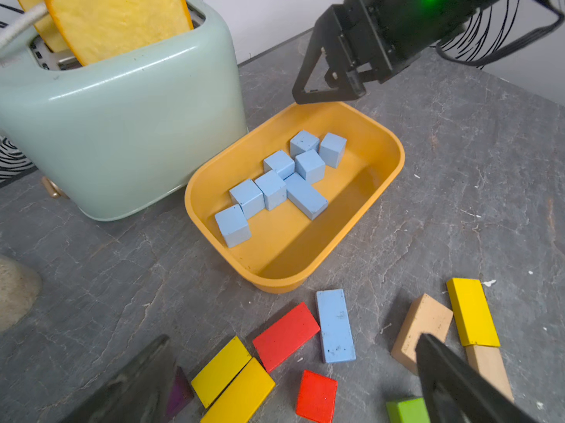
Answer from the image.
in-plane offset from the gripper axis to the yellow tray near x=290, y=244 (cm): left: 0.5, then down: 10.3
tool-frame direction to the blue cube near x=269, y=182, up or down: down
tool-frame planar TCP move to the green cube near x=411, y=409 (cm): right: 9.2, then down: 14.8
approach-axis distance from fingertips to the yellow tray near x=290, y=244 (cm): 18.7
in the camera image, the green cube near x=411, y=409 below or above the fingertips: below
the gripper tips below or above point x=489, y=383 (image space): above
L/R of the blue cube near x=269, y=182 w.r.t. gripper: left
